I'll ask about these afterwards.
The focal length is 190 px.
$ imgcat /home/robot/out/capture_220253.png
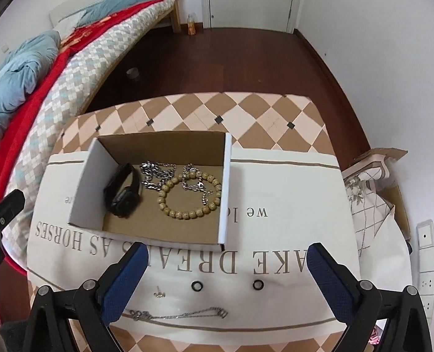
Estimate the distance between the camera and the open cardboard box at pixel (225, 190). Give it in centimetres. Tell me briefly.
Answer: Roughly 17 cm.
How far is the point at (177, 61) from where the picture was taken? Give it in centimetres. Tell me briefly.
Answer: 121 cm.
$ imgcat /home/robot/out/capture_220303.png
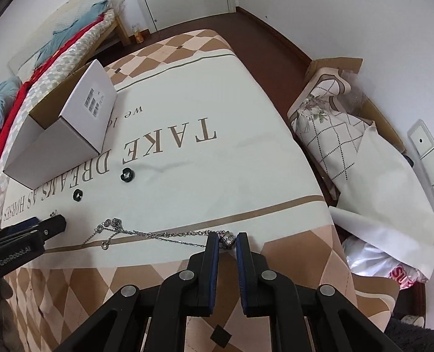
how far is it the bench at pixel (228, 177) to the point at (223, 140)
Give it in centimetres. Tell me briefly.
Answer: Close to 4 cm.
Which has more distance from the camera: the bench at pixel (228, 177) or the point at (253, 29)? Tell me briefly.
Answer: The point at (253, 29) is the more distant one.
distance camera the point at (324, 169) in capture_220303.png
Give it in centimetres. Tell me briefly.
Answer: Roughly 45 cm.
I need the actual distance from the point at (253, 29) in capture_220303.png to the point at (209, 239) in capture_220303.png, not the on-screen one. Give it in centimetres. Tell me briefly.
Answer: I'd say 168 cm.
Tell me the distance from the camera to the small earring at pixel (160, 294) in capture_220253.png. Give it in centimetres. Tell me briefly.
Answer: It's 19 cm away.
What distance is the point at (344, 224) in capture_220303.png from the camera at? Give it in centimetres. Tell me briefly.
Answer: Somewhere near 38 cm.
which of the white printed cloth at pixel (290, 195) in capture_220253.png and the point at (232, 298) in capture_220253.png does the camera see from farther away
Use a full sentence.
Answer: The farther one is the white printed cloth at pixel (290, 195) in capture_220253.png.
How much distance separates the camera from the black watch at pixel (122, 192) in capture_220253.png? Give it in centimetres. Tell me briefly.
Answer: That's 22 cm.
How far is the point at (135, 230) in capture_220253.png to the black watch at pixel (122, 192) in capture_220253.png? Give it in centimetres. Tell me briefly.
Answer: It's about 5 cm.
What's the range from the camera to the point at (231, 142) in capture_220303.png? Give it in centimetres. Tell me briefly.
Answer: Approximately 16 cm.
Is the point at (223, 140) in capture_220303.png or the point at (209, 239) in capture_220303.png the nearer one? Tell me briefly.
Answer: I'd say the point at (209, 239) in capture_220303.png.
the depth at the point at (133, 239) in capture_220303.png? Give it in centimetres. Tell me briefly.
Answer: It's about 14 cm away.
